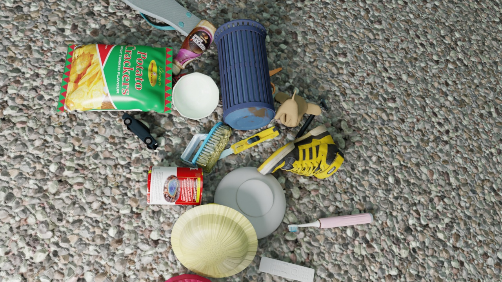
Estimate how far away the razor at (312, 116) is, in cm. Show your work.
Edge pixels: (324, 99), (295, 139)
Physical size parallel to the image plane ≈ 13.7 cm
Apparent size = sqrt((324 - 295)^2 + (139 - 99)^2) = 49 px
Focal length ≈ 360 px
Depth = focal length * physical size / apparent size = 360 * 13.7 / 49 = 100.7 cm
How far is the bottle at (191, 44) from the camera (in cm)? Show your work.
Edge pixels: (213, 24), (172, 70)
Physical size parallel to the image plane ≈ 16.2 cm
Apparent size = sqrt((213 - 172)^2 + (70 - 24)^2) = 62 px
Depth = focal length * physical size / apparent size = 360 * 16.2 / 62 = 94.1 cm
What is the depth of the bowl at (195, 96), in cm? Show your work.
Edge pixels: (195, 72), (195, 119)
Physical size parallel to the image plane ≈ 11.9 cm
Apparent size = 119 - 72 = 47 px
Depth = focal length * physical size / apparent size = 360 * 11.9 / 47 = 91.1 cm
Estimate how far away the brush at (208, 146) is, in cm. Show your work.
Edge pixels: (222, 122), (193, 166)
Physical size parallel to the image plane ≈ 13.0 cm
Apparent size = sqrt((222 - 193)^2 + (166 - 122)^2) = 53 px
Depth = focal length * physical size / apparent size = 360 * 13.0 / 53 = 88.3 cm
